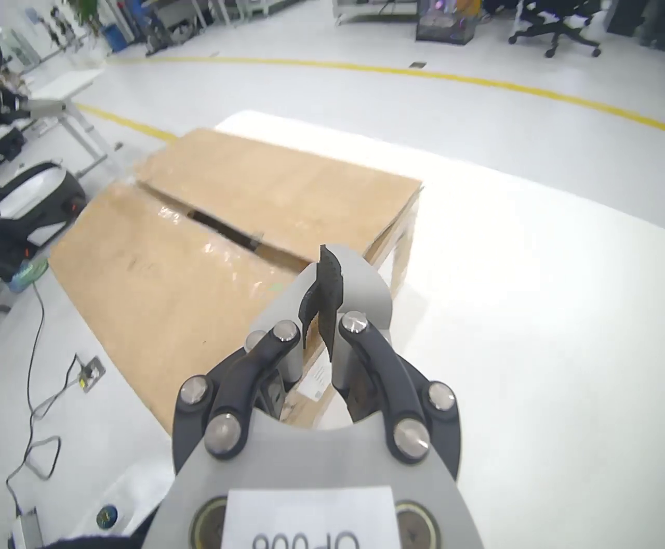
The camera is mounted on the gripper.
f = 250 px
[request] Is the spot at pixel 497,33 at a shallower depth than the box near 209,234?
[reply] No
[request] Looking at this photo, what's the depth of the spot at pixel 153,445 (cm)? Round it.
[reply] Roughly 81 cm
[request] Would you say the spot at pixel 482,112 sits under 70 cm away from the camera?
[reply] No
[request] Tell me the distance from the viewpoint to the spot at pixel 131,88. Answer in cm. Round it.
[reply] Roughly 303 cm
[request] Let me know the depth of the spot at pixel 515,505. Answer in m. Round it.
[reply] Roughly 0.20 m
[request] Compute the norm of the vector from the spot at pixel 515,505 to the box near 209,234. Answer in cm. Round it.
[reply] Roughly 36 cm
